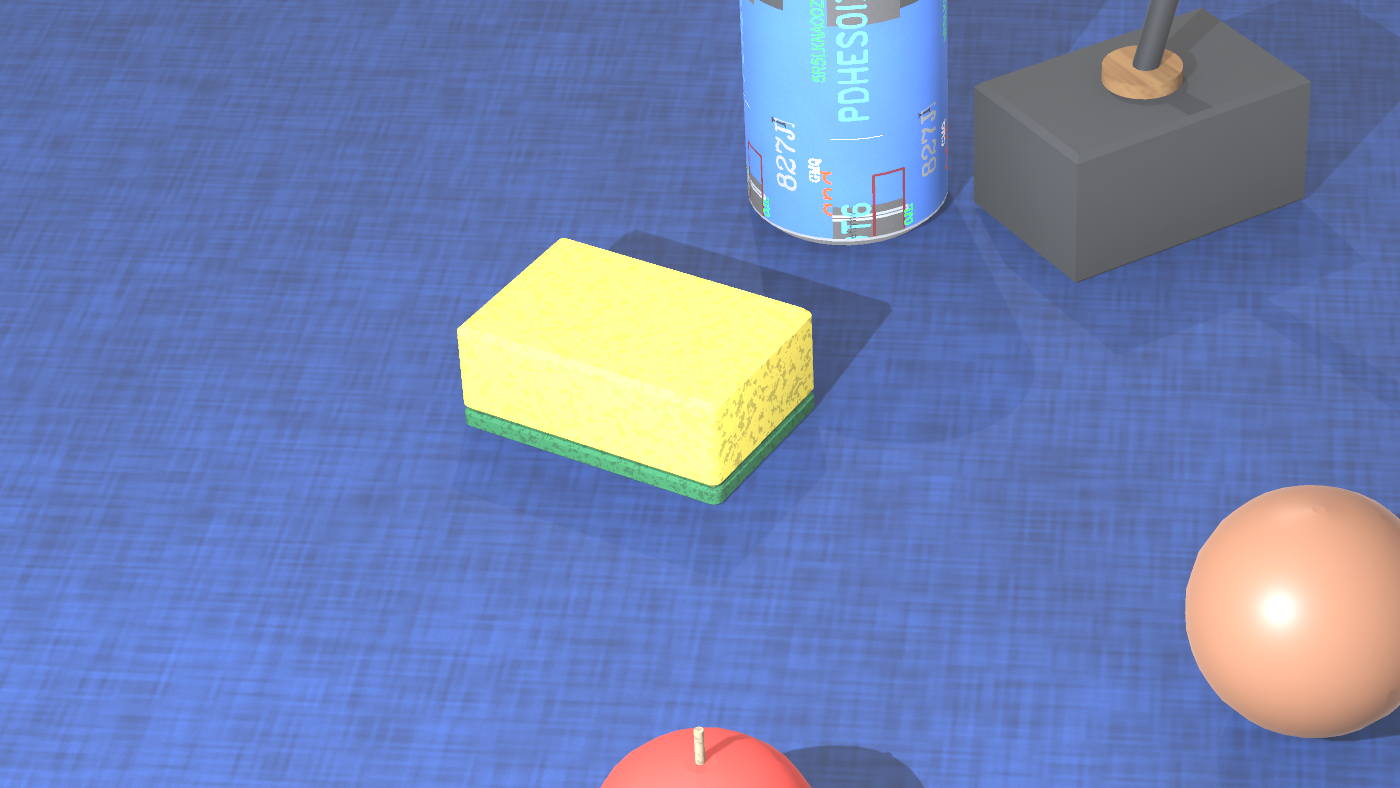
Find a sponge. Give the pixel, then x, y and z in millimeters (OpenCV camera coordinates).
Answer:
(638,369), at (-18, -7, 1067)

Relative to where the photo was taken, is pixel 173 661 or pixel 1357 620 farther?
pixel 173 661

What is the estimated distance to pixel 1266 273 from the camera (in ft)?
3.806

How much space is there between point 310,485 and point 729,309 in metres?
0.135

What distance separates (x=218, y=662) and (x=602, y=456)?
0.136 metres

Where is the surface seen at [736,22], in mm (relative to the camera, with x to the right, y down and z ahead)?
(13, -133, 1309)

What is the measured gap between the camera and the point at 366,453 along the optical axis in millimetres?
1101

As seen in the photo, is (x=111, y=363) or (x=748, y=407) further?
(x=111, y=363)

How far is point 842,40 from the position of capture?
1136mm

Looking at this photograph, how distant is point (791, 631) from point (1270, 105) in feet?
0.863

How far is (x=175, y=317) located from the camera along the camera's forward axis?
116.7 centimetres

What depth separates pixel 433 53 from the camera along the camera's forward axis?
1.300 metres

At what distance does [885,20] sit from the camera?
113.5 cm

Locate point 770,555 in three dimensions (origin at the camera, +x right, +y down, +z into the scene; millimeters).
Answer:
(20, 46, 1051)

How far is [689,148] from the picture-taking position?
4.064 ft

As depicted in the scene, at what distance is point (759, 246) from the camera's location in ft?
3.892

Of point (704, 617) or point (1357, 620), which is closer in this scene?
point (1357, 620)

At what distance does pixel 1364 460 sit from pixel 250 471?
33.1 centimetres
